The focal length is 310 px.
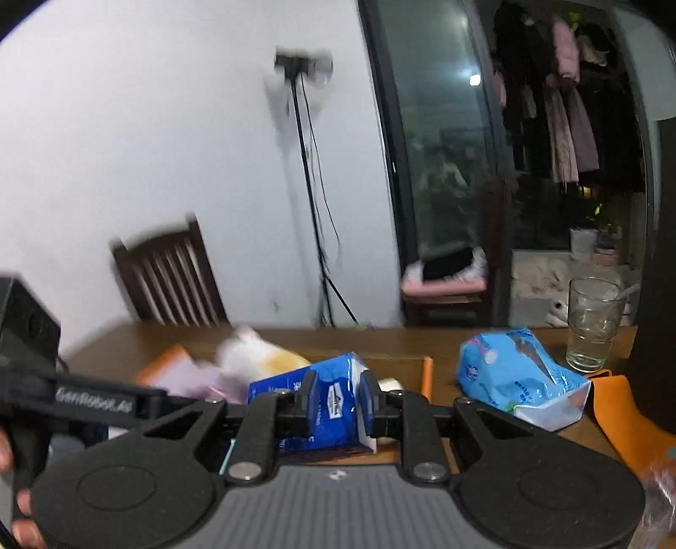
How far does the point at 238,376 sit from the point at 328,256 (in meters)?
1.546

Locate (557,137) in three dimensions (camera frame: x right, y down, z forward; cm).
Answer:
(188.3, -144.5, 191.5)

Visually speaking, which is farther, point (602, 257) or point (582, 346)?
point (602, 257)

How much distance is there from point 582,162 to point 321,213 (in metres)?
2.274

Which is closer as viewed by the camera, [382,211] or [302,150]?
[302,150]

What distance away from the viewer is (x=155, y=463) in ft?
0.166

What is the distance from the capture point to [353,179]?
1.628m

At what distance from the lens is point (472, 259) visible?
137.8cm

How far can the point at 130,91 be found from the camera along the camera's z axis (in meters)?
0.715

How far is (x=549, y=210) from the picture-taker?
2.549 m

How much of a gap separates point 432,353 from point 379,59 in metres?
1.729

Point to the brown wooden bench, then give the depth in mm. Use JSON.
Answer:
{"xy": [496, 257], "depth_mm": 1250}

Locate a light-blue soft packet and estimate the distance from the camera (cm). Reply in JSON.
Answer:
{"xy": [519, 379], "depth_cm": 25.7}

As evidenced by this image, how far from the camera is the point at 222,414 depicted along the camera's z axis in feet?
0.284

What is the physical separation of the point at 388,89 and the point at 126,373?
1.760 metres

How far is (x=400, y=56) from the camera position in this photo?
135.0cm

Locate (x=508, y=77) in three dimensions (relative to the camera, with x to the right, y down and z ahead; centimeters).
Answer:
(146.9, -196.3, 187.5)

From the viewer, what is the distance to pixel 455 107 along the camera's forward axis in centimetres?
140.3

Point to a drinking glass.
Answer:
(594, 326)

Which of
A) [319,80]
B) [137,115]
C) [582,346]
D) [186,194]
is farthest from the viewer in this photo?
[319,80]
